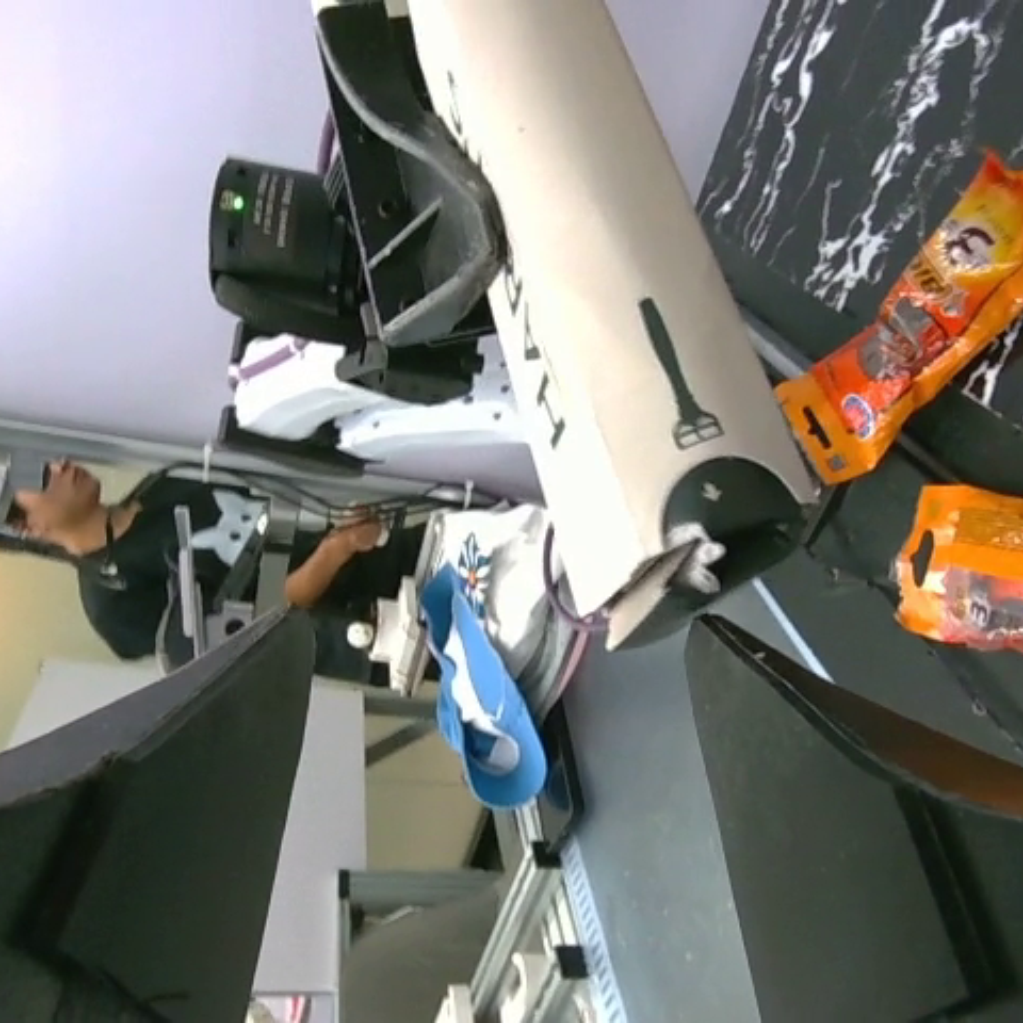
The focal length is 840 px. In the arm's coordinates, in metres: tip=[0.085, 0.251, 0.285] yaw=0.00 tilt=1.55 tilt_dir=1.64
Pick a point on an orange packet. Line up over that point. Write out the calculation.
Orange packet: pixel (1015, 229)
Spot straight below the gripper: (627, 648)
Offset right in the picture ≈ -0.009 m, after correcting for the viewing angle (in raw pixels, the point is right of the landing spot)
Offset up in the picture ≈ 0.231 m
Picture right, in the arm's axes = (cos(yaw), sin(yaw)) = (cos(0.00), sin(0.00)) = (1.000, 0.000)
Picture up, in the arm's axes = (-sin(yaw), cos(yaw)) = (0.000, 1.000)
Move = offset right × picture right + offset up × picture up = -0.009 × (1.000, 0.000) + 0.231 × (0.000, 1.000) = (-0.009, 0.231) m
Target = tip + move = (0.085, 0.251) + (-0.009, 0.231) = (0.076, 0.482) m
Distance to move = √((-0.009)² + 0.231²) = 0.231 m
Lined up to begin with (within 0.02 m)? 0.231 ≥ 0.02, so no
